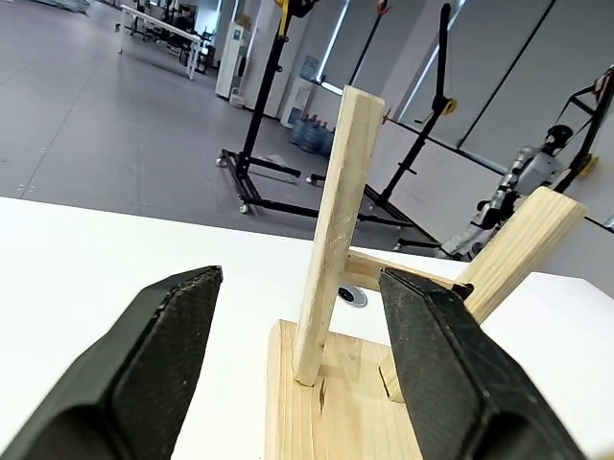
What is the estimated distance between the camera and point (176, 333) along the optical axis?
69mm

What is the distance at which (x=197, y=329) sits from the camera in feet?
0.267

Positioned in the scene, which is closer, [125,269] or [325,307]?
[325,307]

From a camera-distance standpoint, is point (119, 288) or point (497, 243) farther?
point (119, 288)

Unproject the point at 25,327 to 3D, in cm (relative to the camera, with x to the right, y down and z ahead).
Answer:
(-21.0, 5.7, 21.6)

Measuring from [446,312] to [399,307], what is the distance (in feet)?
0.060

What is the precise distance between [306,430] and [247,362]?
0.292ft

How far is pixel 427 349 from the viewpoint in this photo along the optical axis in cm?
6.7

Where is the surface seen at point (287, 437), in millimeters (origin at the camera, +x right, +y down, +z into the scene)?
(-12, 119, 187)

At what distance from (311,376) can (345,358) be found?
5.3 cm

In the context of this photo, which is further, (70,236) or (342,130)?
(70,236)

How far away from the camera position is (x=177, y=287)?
0.246 feet

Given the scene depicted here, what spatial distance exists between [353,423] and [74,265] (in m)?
0.285

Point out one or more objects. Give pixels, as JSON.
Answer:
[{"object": "crossbar", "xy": [413, 273]}]

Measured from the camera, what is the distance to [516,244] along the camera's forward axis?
172 mm

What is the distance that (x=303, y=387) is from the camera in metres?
0.218

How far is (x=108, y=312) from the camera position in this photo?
0.254 m

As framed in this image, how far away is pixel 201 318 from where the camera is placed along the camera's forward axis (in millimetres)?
85
